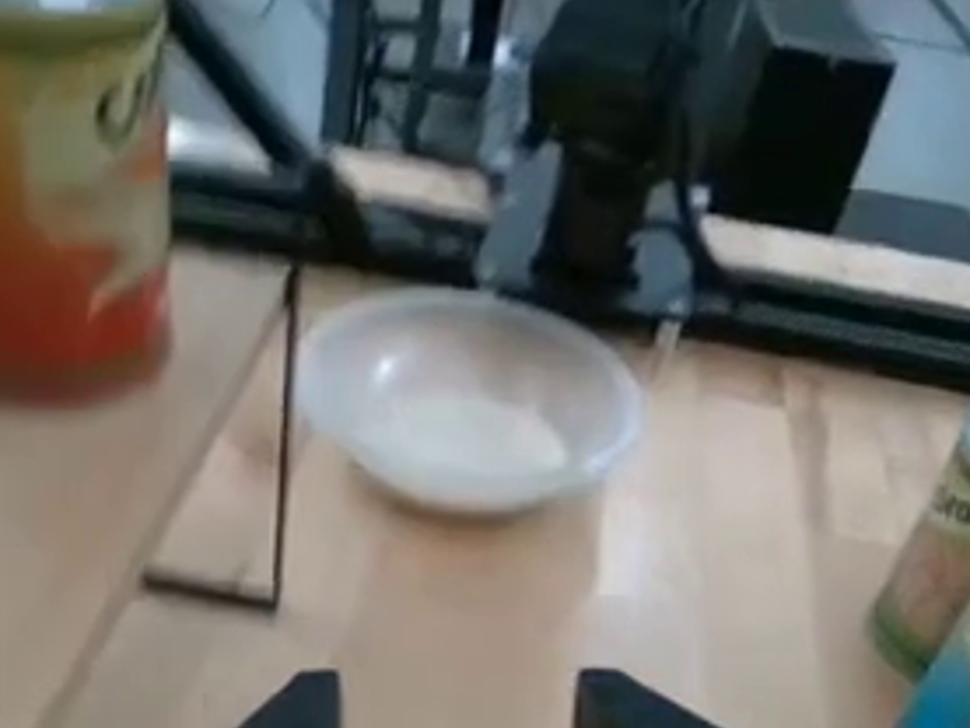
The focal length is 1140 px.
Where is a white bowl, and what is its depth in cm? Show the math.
Location: (477, 400)
Edge pixels: (299, 402), (639, 402)
Size in pixels = 639 − 299 = 340 px
Physical size ≈ 15.7 cm
Distance = focal length × physical size ÷ size in pixels = 1140 × 15.7 ÷ 340 = 52.6 cm
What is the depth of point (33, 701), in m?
0.213
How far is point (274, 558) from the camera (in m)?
0.478
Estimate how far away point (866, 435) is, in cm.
60.6
